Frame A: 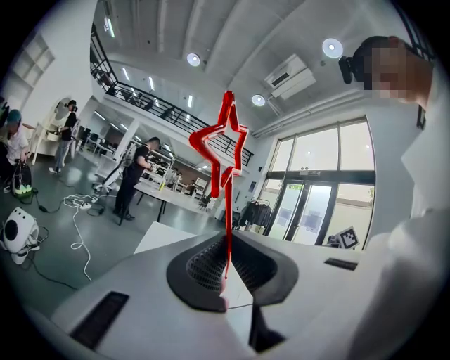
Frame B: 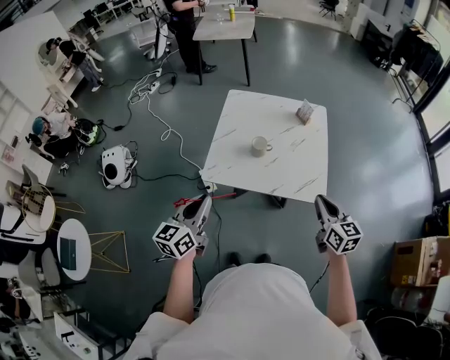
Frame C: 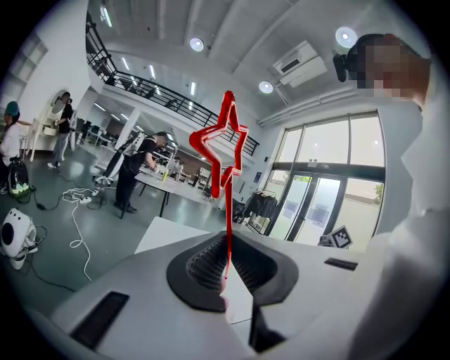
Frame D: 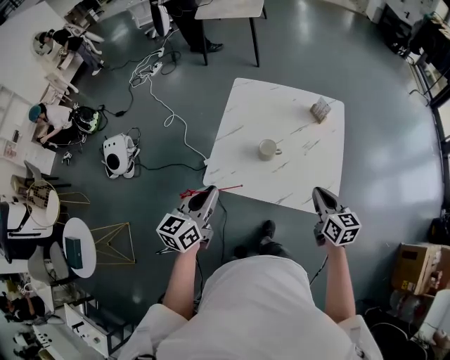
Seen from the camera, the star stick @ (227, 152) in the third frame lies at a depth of four hundred twenty-seven centimetres.
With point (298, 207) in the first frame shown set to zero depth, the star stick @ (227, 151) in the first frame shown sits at two hundred eighteen centimetres.
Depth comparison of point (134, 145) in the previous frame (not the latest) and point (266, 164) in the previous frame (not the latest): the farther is point (266, 164) in the previous frame (not the latest).
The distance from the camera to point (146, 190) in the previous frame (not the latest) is two hundred sixty-nine centimetres.
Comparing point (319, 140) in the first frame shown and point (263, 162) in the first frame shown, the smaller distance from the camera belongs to point (319, 140) in the first frame shown.
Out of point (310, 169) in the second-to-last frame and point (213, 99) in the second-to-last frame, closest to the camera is point (310, 169) in the second-to-last frame.
